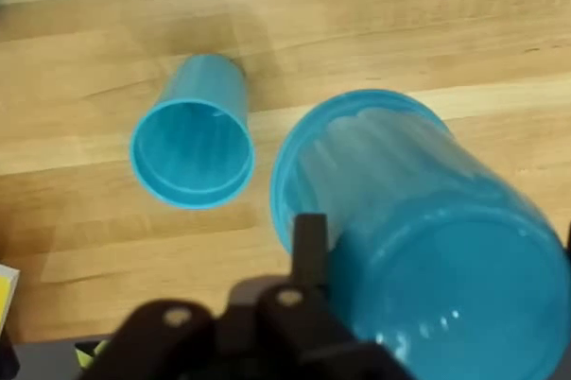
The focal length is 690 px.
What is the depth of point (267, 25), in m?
0.50
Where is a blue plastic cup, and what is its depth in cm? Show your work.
Location: (191, 143)
Edge pixels: (180, 67), (199, 208)
Apparent span = sqrt((199 - 180)^2 + (208 - 67)^2) = 142 px
Actual span ≈ 9.7 cm
Distance = focal length * actual span / apparent span = 690 * 9.7 / 142 = 47.1 cm
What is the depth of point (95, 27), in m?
0.50
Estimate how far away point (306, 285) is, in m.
0.13
